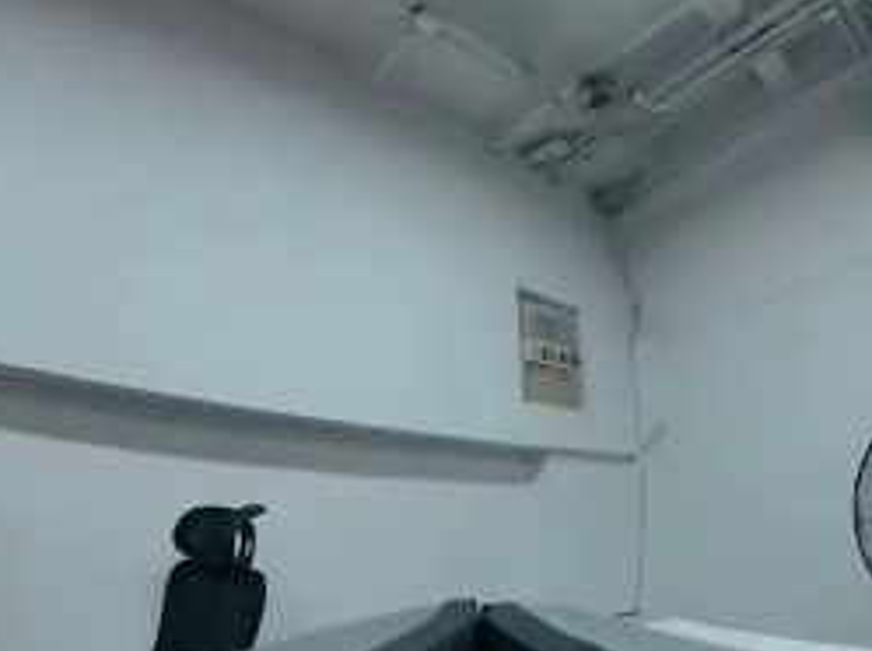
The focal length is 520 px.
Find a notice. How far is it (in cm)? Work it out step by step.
Pixel: (555, 348)
Edge pixels: (551, 299), (551, 407)
Apparent size = 407 - 299 = 108 px
True size ≈ 55.3 cm
Distance = focal length * true size / apparent size = 520 * 55.3 / 108 = 266.3 cm
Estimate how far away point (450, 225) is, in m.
2.300
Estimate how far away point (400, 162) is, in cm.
219.5
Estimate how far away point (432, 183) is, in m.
2.293
